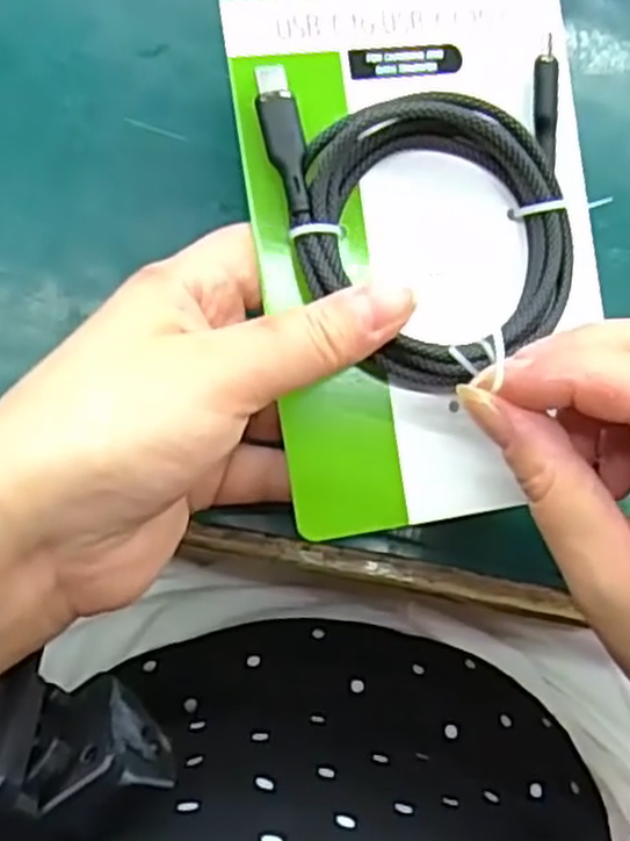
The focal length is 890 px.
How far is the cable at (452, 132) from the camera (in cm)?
24.6
